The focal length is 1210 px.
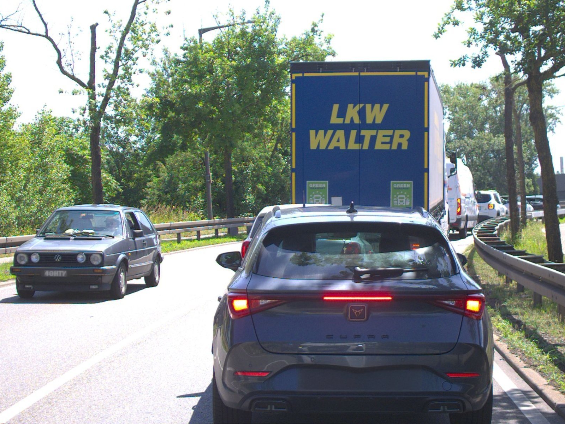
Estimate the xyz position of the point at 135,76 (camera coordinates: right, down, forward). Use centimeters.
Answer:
(-383, -351, 3136)

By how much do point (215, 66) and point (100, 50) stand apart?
1013cm

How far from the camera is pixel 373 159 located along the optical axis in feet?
72.9

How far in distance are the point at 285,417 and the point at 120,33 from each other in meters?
25.3

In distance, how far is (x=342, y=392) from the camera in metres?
6.64

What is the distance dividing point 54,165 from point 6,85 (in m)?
7.74

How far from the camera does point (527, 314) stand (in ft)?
47.0

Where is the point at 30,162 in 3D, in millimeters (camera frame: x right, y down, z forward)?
(-8392, -1653, 40068)

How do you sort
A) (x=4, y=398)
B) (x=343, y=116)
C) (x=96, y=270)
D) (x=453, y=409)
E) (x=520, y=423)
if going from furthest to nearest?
(x=343, y=116), (x=96, y=270), (x=4, y=398), (x=520, y=423), (x=453, y=409)

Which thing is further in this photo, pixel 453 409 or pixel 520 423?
pixel 520 423

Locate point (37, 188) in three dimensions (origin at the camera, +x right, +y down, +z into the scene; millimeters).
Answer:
(-8152, -773, 40181)

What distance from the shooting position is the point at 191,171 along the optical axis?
58763mm

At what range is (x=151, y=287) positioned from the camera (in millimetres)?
20605

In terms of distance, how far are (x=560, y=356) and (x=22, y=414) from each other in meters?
4.69

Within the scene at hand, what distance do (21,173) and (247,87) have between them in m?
8.12

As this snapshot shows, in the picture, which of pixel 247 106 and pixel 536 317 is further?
pixel 247 106

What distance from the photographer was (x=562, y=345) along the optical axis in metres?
11.3

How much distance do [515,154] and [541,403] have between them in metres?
21.4

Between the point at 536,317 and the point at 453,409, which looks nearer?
the point at 453,409

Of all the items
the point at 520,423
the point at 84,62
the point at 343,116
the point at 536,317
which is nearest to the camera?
the point at 520,423

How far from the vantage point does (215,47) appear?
42.8 m

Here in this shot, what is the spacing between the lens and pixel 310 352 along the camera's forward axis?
260 inches

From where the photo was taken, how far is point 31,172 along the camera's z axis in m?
38.8
